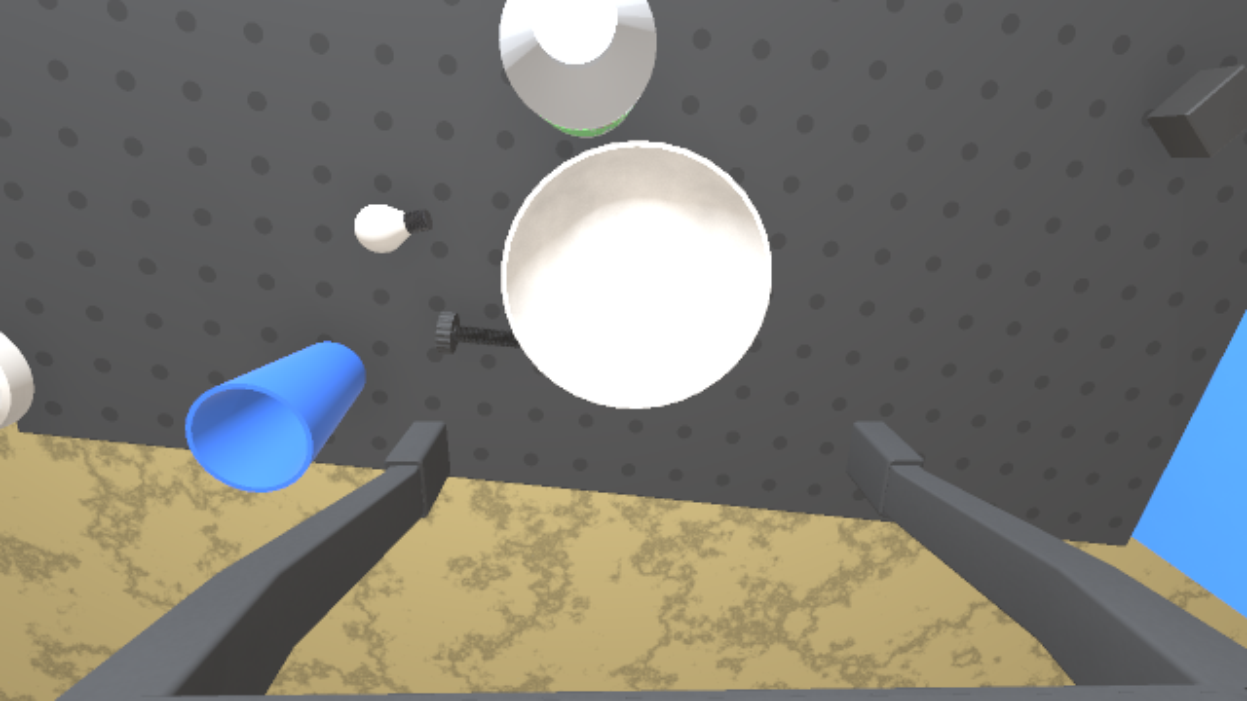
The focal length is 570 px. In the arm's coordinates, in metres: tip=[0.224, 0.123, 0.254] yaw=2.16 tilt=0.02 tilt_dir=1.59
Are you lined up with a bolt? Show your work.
Bolt: pixel (468, 333)
Going straight down, the gripper lands at: (615, 257)
Gap right in the image ≈ -0.101 m
Gap up in the image ≈ -0.050 m
Image right, in the arm's axes = (cos(yaw), sin(yaw)) = (cos(2.16), sin(2.16)) = (-0.556, 0.831)
Image up, in the arm's axes = (-sin(yaw), cos(yaw)) = (-0.831, -0.556)
Move = gap right · image right + gap up · image up = -0.101 · (-0.556, 0.831) + (-0.050) · (-0.831, -0.556) = (0.098, -0.056) m
Target = tip + move = (0.224, 0.123) + (0.098, -0.056) = (0.322, 0.067) m
Distance to move = √(0.098² + (-0.056)²) = 0.113 m
Lined up (within 0.02 m)? 0.113 ≥ 0.02, so no
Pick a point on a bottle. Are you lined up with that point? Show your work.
Bottle: pixel (577, 47)
Going straight down, the gripper lands at: (615, 257)
Gap right in the image ≈ -0.019 m
Gap up in the image ≈ 0.102 m
Image right, in the arm's axes = (cos(yaw), sin(yaw)) = (cos(2.16), sin(2.16)) = (-0.556, 0.831)
Image up, in the arm's axes = (-sin(yaw), cos(yaw)) = (-0.831, -0.556)
Move = gap right · image right + gap up · image up = -0.019 · (-0.556, 0.831) + 0.102 · (-0.831, -0.556) = (-0.074, -0.073) m
Target = tip + move = (0.224, 0.123) + (-0.074, -0.073) = (0.150, 0.050) m
Distance to move = √((-0.074)² + (-0.073)²) = 0.104 m
Lined up (within 0.02 m)? 0.104 ≥ 0.02, so no
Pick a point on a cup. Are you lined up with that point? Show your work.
Cup: pixel (264, 427)
Going straight down, the gripper lands at: (615, 257)
Gap right in the image ≈ -0.227 m
Gap up in the image ≈ -0.100 m
Image right, in the arm's axes = (cos(yaw), sin(yaw)) = (cos(2.16), sin(2.16)) = (-0.556, 0.831)
Image up, in the arm's axes = (-sin(yaw), cos(yaw)) = (-0.831, -0.556)
Move = gap right · image right + gap up · image up = -0.227 · (-0.556, 0.831) + (-0.100) · (-0.831, -0.556) = (0.209, -0.133) m
Target = tip + move = (0.224, 0.123) + (0.209, -0.133) = (0.433, -0.010) m
Distance to move = √(0.209² + (-0.133)²) = 0.248 m
Lined up (within 0.02 m)? 0.248 ≥ 0.02, so no
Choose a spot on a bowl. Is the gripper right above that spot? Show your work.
Bowl: pixel (636, 275)
Going straight down, the gripper lands at: (615, 257)
Gap right in the image ≈ 0.015 m
Gap up in the image ≈ -0.012 m
Image right, in the arm's axes = (cos(yaw), sin(yaw)) = (cos(2.16), sin(2.16)) = (-0.556, 0.831)
Image up, in the arm's axes = (-sin(yaw), cos(yaw)) = (-0.831, -0.556)
Move = gap right · image right + gap up · image up = 0.015 · (-0.556, 0.831) + (-0.012) · (-0.831, -0.556) = (0.002, 0.019) m
Target = tip + move = (0.224, 0.123) + (0.002, 0.019) = (0.226, 0.142) m
Distance to move = √(0.002² + 0.019²) = 0.019 m
Lined up (within 0.02 m)? 0.019 < 0.02, so yes
